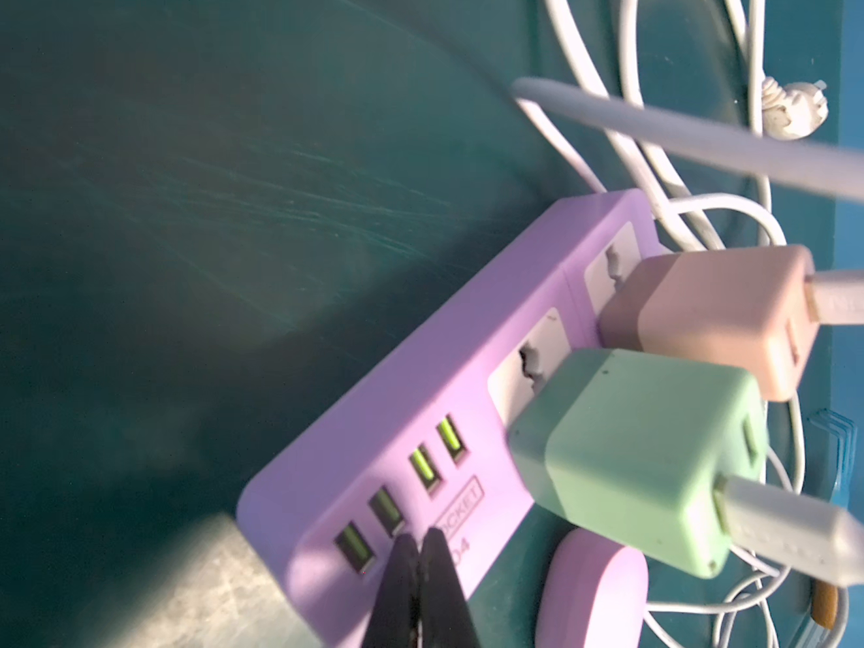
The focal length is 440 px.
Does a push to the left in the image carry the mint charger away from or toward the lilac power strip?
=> toward
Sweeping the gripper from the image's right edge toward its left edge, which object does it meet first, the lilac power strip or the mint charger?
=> the mint charger
